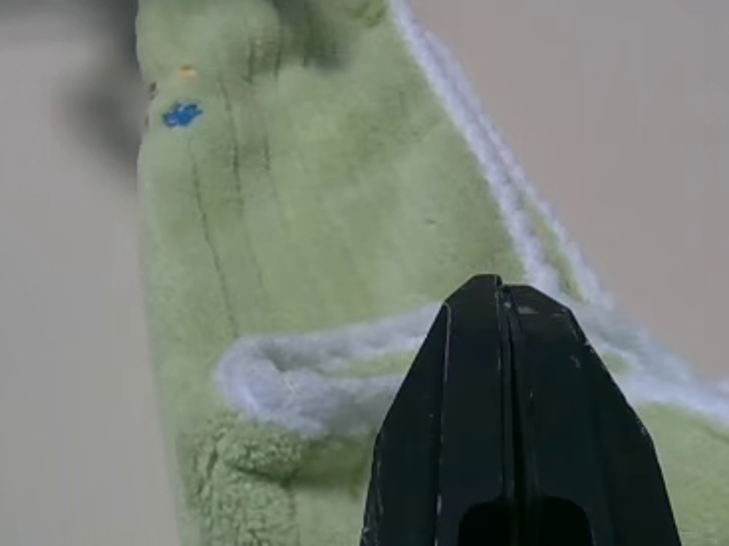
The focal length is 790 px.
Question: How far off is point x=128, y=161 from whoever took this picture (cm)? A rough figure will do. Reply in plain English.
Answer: Point x=128, y=161 is at a depth of 27 cm.

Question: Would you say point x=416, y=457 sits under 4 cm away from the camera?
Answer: No

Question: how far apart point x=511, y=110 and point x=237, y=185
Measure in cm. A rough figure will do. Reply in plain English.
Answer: A string stretched from point x=511, y=110 to point x=237, y=185 would measure 12 cm.

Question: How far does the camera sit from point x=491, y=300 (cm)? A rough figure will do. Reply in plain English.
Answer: Looking through the camera, point x=491, y=300 is about 11 cm away.

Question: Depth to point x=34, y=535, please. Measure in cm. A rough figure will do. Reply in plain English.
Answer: In camera coordinates, point x=34, y=535 has a depth of 18 cm.

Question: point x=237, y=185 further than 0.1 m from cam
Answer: Yes

